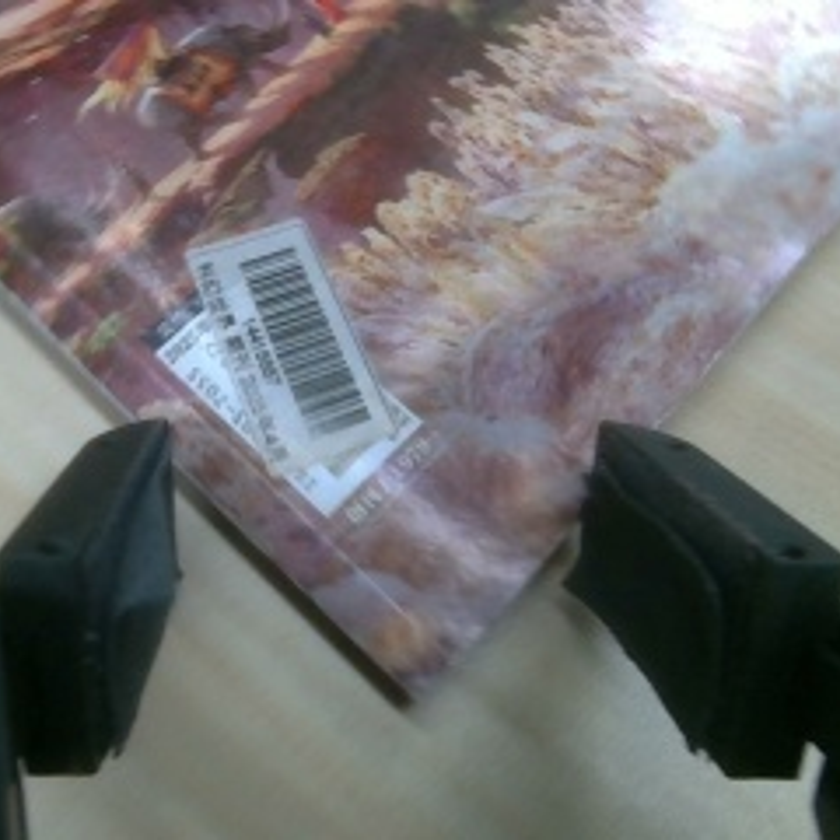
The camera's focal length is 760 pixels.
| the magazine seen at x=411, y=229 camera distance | 12.4 centimeters. |
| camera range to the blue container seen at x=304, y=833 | No blue container in this image. |
